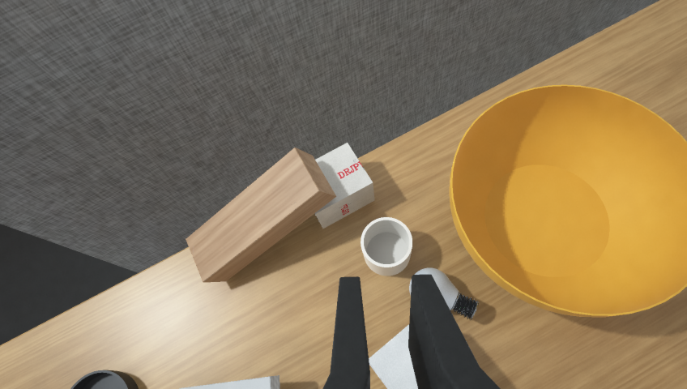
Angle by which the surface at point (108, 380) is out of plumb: 90°
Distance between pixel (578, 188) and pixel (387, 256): 0.177 m
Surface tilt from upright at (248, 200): 67°
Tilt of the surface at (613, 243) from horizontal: 38°
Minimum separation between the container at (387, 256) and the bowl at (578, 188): 0.035 m
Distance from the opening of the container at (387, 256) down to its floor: 0.034 m
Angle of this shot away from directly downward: 23°
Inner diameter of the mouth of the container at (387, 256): 0.036 m
